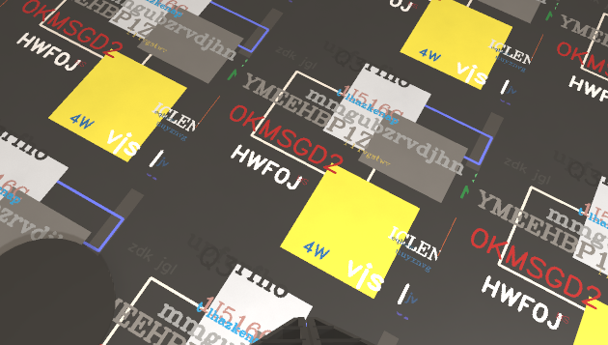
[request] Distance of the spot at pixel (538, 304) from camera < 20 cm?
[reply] no
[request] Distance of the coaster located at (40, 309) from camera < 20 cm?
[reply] no
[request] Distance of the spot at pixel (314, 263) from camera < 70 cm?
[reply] yes
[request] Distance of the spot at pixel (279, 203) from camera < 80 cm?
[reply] yes
